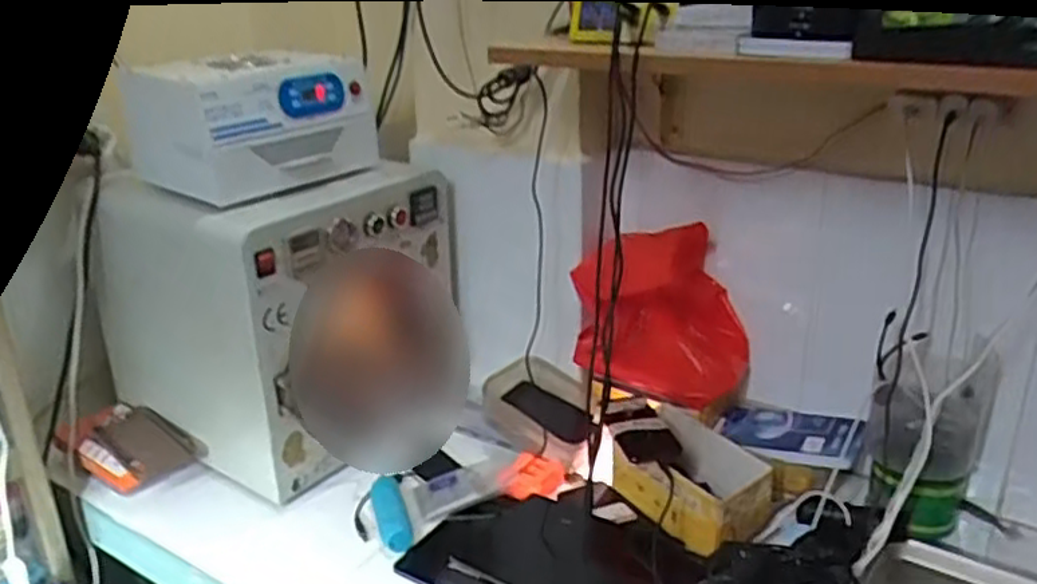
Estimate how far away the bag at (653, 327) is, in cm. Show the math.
Edge pixels: (693, 222), (693, 409)
Real size ≈ 23.1 cm
Size in pixels = 409 - 222 = 187 px
Focal length ≈ 830 px
Distance from the camera = focal length × real size / size in pixels = 830 × 23.1 / 187 = 102.5 cm
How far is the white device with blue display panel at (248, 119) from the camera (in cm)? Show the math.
Edge pixels: (129, 144), (374, 111)
Real size ≈ 29.8 cm
Size in pixels = √((374 - 129)² + (144 - 111)²) = 247 px
Distance from the camera = focal length × real size / size in pixels = 830 × 29.8 / 247 = 100.1 cm
